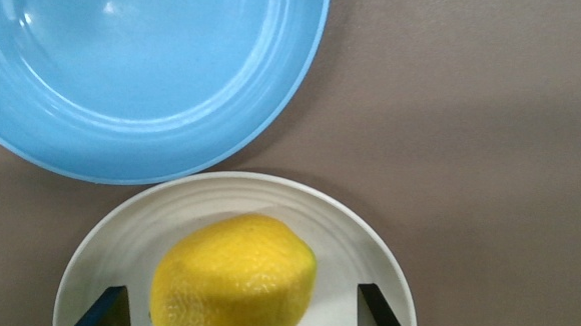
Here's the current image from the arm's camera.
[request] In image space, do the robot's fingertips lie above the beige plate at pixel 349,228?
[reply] no
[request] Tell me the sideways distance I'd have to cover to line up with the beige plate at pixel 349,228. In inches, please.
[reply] right 2.1 inches
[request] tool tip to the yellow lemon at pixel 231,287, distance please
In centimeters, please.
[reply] 0.6 centimeters
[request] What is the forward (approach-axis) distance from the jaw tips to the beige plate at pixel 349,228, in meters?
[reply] 0.041 meters
